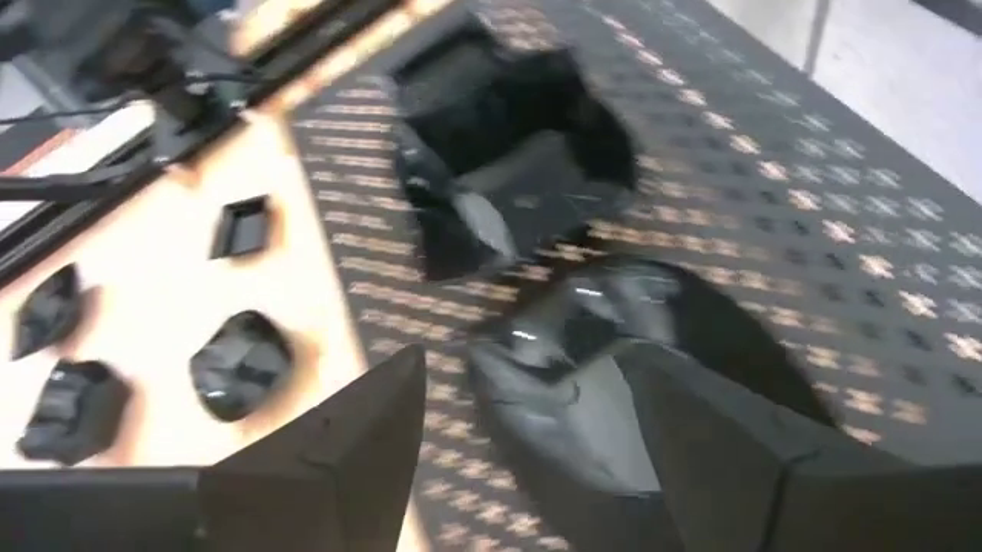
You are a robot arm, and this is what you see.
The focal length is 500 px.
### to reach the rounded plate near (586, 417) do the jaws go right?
Yes

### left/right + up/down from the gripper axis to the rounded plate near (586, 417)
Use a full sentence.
The sideways and vertical offset from the gripper's axis to the rounded plate near (586, 417) is 20 mm right and 37 mm down.

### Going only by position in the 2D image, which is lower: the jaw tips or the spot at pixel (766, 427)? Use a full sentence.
In the 2D image, the spot at pixel (766, 427) appears lower than the jaw tips.

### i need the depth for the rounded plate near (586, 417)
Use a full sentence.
As far as I can tell, the rounded plate near (586, 417) is 152 mm from the camera.

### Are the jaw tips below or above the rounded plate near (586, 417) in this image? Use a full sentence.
In the image, the jaw tips are above the rounded plate near (586, 417).

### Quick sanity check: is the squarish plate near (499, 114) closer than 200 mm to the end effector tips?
Yes

